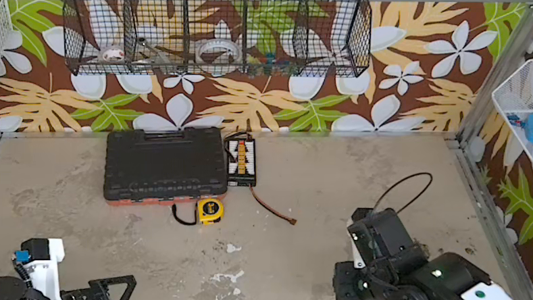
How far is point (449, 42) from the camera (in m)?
1.06
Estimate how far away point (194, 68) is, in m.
0.96
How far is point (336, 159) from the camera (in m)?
1.19
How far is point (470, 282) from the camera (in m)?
0.55
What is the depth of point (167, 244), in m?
1.04
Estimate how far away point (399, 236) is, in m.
0.62
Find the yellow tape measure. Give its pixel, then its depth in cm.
(211, 209), 105.7 cm
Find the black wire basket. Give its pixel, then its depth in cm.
(286, 20), 98.3 cm
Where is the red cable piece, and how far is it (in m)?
(265, 207), 1.090 m
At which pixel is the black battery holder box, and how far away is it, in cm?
(241, 153), 116.5 cm
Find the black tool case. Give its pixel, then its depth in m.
(166, 164), 1.133 m
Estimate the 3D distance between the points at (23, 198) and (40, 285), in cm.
51.4
